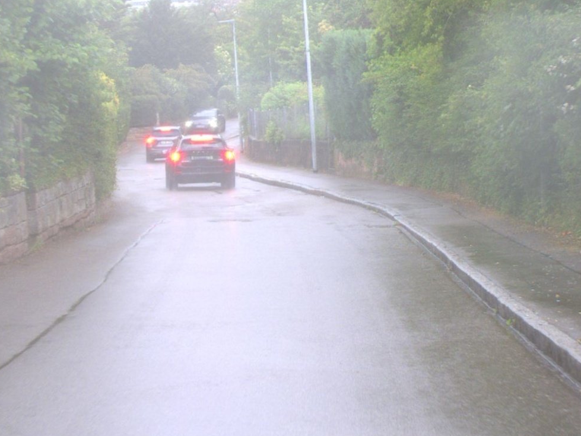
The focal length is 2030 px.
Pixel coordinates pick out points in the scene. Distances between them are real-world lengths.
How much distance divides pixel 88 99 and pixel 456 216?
6.67 metres

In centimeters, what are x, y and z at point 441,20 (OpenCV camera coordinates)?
(266, -346, 3569)

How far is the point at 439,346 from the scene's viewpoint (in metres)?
15.7

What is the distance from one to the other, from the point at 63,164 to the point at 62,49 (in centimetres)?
257

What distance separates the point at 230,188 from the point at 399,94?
12.1 m

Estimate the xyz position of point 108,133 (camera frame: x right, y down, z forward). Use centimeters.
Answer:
(-299, -138, 3346)

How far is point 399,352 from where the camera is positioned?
591 inches

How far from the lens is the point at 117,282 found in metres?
22.7

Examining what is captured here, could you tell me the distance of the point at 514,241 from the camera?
89.1 feet

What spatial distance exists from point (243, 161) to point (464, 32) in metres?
17.5

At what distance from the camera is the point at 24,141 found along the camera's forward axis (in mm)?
23629

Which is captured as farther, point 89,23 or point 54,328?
point 89,23

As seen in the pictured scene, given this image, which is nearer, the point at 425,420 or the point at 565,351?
the point at 425,420

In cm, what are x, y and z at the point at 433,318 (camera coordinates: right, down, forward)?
(128, 89, 1820)

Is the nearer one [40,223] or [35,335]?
[35,335]

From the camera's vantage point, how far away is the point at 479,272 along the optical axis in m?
22.1

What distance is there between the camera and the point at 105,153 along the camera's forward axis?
108 ft

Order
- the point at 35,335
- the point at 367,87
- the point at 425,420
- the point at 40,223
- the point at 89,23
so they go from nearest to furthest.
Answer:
the point at 425,420, the point at 35,335, the point at 40,223, the point at 89,23, the point at 367,87

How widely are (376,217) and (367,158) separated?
44.8ft

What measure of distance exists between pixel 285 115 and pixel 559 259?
5274 cm

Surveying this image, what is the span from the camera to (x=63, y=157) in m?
28.9

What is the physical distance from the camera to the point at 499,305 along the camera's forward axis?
1921 centimetres

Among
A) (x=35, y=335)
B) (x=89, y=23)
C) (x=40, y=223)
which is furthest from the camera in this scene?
(x=89, y=23)
